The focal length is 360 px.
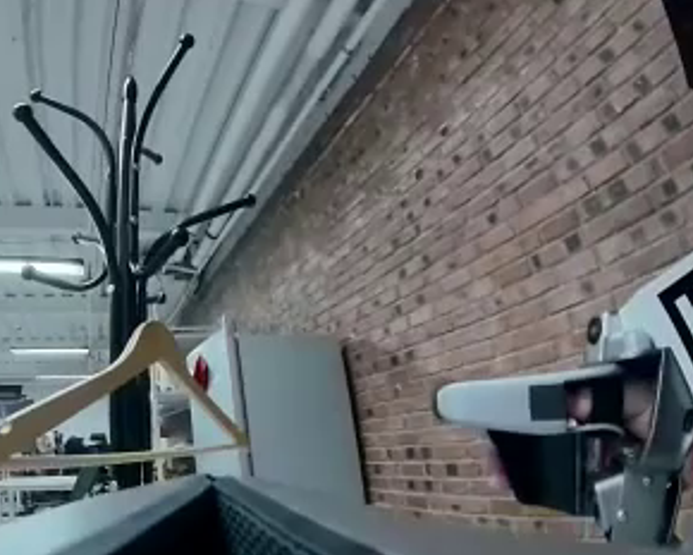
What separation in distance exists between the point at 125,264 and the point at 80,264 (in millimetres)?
2671

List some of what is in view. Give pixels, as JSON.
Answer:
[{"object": "hanger", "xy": [72, 412]}]

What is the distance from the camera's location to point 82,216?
2291mm

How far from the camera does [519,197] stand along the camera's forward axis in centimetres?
110.5

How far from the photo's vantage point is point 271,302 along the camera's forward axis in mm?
2207

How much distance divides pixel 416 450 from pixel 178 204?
2505 mm

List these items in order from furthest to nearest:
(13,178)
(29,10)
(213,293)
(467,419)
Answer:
1. (213,293)
2. (13,178)
3. (29,10)
4. (467,419)

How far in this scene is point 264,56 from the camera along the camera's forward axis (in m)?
1.413

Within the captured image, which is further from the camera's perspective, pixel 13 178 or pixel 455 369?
pixel 13 178

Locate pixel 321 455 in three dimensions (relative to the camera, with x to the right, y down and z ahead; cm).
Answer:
(-6.5, 67.8, 130.6)

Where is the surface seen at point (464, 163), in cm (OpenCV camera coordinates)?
(40.4, -37.4, 124.9)

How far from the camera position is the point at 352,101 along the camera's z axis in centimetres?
169.2

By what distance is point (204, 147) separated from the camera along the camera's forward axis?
2254mm

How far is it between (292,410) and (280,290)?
938mm

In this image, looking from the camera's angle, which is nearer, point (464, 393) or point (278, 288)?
point (464, 393)

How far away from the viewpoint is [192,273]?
302.9cm

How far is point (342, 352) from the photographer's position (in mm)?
1657

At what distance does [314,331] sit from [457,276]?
2.746 feet
